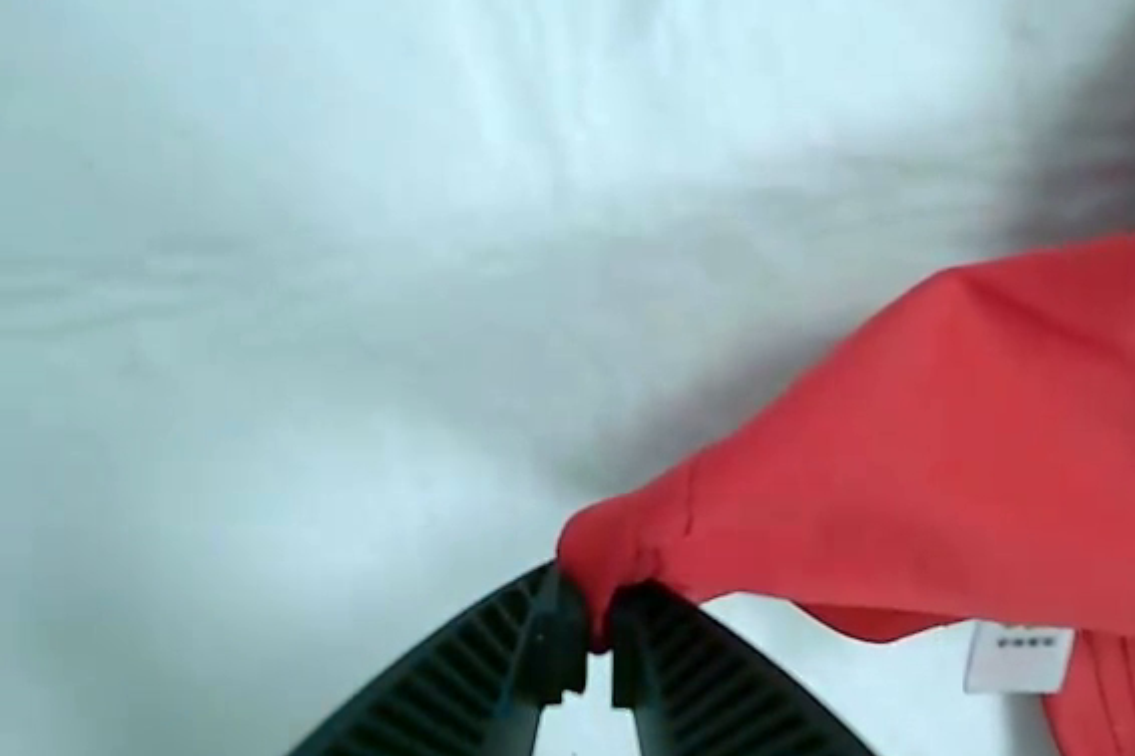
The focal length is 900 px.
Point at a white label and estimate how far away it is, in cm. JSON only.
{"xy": [1013, 660], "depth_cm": 18.3}
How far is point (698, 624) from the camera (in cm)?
11.9
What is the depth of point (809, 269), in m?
0.16
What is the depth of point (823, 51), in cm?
14.6
